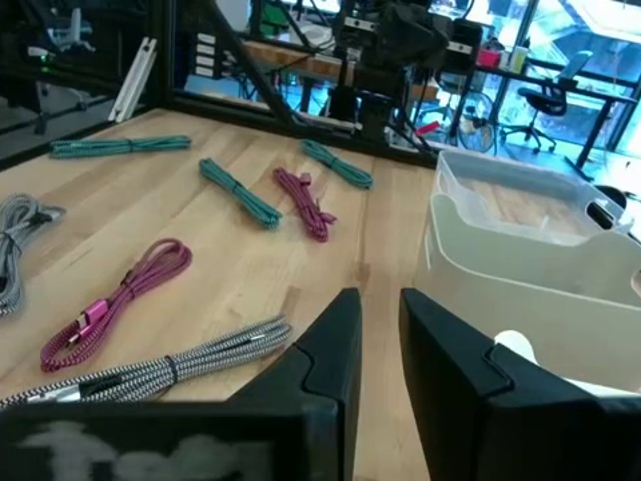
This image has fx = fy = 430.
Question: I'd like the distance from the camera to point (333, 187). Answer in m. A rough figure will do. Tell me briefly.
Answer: Point (333, 187) appears at a camera distance of 0.57m.

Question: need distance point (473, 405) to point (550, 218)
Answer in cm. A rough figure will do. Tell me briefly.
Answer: From point (473, 405) to point (550, 218) it is 63cm.

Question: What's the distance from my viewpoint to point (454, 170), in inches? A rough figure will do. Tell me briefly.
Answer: Point (454, 170) sits 28in from the camera.

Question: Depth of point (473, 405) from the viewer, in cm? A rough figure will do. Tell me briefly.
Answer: From the viewpoint of this photo, point (473, 405) is 6cm away.

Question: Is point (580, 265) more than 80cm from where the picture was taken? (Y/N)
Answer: N

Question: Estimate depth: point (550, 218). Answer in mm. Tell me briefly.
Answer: Looking through the camera, point (550, 218) is about 608mm away.

